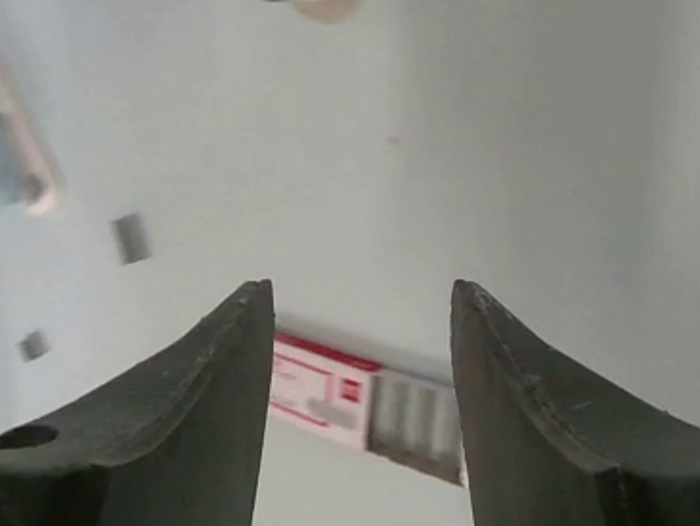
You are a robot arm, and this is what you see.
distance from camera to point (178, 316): 409 mm.
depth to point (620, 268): 275 mm.
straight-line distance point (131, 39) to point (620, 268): 277 mm.
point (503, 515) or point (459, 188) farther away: Point (459, 188).
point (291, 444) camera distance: 382 mm.
